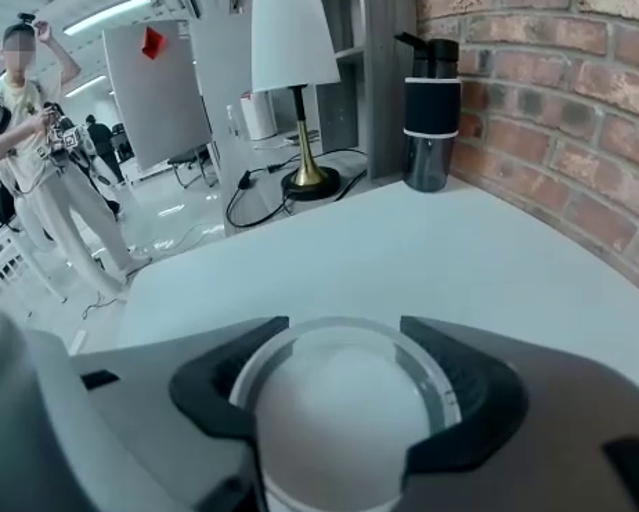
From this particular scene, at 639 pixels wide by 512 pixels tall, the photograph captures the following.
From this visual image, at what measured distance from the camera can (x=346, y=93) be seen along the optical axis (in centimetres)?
50.8

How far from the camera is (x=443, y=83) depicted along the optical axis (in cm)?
19.9

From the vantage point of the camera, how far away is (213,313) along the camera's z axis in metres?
0.22

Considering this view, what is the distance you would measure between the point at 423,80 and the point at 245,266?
0.36 meters

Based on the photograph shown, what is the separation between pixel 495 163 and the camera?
26.6 centimetres

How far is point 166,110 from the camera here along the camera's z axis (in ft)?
3.11

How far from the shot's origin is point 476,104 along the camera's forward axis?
0.797 feet

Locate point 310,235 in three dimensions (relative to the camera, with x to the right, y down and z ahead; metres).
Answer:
(-0.013, -0.028, 0.293)

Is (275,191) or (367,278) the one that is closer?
(367,278)

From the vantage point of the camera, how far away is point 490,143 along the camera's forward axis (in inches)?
10.14

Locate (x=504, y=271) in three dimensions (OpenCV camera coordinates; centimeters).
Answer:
(21.3, 2.7, 19.4)

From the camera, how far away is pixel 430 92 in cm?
21.4

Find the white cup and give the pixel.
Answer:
[339,419]

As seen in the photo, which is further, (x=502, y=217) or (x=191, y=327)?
(x=502, y=217)

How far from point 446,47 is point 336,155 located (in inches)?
16.70

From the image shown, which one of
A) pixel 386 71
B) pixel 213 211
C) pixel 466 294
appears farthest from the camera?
pixel 213 211

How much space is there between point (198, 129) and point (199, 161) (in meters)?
1.56

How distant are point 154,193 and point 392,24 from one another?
147.82 inches
